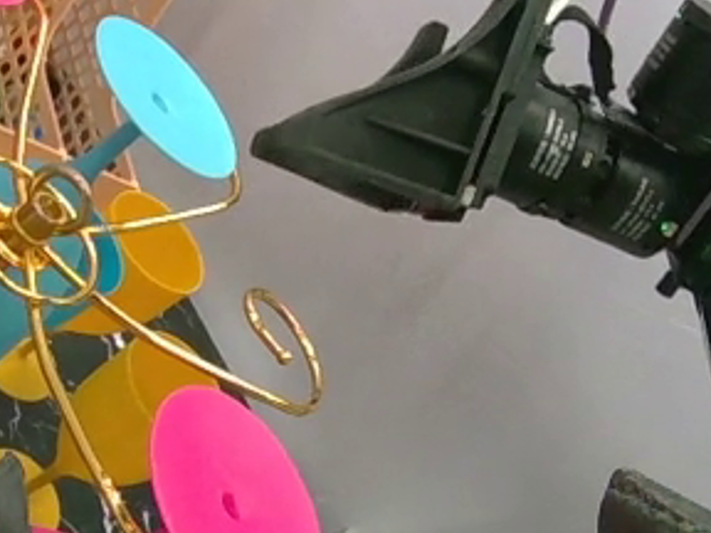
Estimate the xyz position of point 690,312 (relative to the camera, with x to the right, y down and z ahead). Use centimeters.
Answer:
(28.1, 3.9, 82.4)

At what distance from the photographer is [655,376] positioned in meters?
0.839

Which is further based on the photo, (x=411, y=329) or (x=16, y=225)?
(x=411, y=329)

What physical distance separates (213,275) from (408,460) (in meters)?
0.281

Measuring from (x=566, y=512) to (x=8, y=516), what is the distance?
0.803 meters

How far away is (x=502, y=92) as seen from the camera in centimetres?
41.9

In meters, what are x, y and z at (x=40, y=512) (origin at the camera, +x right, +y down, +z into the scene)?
(-0.220, 0.171, 0.656)

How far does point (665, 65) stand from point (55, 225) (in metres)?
0.290

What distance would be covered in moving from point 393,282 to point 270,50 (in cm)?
26.1

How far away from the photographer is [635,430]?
848 millimetres

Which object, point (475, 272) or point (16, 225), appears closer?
point (16, 225)

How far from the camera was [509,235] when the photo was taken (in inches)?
34.82

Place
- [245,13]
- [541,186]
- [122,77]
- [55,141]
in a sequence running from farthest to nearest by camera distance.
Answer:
[245,13]
[55,141]
[541,186]
[122,77]

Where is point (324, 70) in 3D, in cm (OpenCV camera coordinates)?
(-3.0, -18.6, 95.3)

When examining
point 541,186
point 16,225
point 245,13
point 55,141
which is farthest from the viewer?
point 245,13

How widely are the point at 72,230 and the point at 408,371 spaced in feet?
2.152

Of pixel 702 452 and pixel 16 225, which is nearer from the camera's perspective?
pixel 16 225

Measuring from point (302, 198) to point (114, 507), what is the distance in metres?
0.744

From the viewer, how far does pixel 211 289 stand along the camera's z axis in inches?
40.21

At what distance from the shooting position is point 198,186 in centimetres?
102.0

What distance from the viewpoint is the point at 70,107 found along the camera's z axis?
91.0 cm

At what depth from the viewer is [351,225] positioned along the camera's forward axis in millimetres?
949

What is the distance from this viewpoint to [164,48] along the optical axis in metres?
0.404
